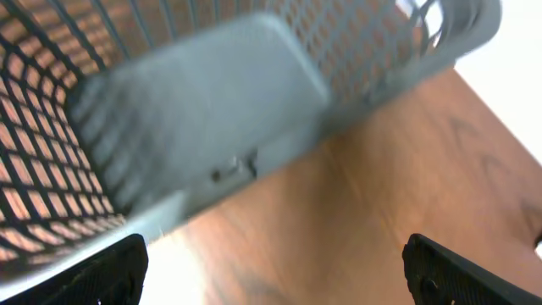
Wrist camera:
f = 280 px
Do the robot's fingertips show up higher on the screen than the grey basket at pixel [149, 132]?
No.

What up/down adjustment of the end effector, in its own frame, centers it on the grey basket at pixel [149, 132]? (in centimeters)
Down: 8.0 cm.

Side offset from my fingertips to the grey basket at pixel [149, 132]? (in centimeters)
Left: 18.3 cm.

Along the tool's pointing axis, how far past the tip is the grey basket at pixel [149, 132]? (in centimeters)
About 30.9 cm.

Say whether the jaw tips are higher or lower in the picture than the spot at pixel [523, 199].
Lower.

